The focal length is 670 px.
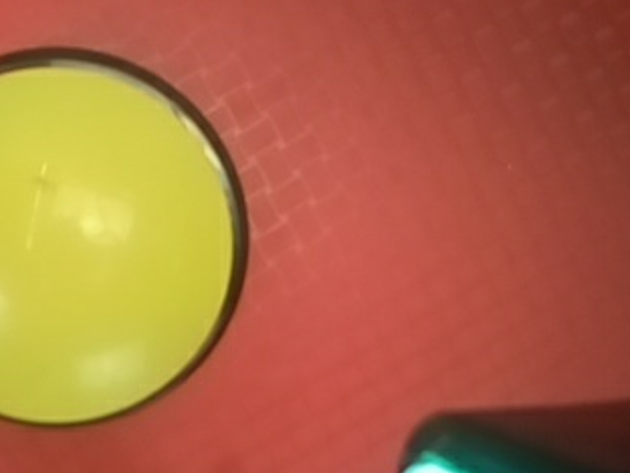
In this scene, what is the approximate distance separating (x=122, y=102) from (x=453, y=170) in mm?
94

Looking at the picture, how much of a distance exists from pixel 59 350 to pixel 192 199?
0.128ft

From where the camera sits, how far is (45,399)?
4.79 inches

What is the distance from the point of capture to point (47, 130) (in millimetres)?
118

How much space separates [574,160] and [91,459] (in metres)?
0.149

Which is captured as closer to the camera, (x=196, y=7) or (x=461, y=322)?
(x=196, y=7)

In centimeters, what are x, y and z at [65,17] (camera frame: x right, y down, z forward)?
(-5.7, -5.2, 14.9)

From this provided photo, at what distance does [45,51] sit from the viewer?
0.136m

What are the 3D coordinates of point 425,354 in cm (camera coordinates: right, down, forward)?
(2.9, 3.1, 18.5)

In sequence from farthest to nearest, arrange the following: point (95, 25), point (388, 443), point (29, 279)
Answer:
point (388, 443) > point (95, 25) > point (29, 279)

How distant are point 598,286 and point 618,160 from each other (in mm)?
34

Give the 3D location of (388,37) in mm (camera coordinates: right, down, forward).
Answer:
(18, -49, 175)

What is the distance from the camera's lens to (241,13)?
0.534 feet

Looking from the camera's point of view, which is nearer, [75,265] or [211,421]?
[75,265]

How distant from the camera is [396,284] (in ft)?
0.593

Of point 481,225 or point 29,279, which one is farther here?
point 481,225

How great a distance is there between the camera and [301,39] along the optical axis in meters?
0.168

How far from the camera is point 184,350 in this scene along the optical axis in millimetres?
130

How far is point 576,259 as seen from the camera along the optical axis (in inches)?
7.78

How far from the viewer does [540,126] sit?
0.191 metres

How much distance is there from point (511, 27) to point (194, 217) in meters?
0.105

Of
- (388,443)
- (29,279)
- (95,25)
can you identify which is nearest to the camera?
(29,279)

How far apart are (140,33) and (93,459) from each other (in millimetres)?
105
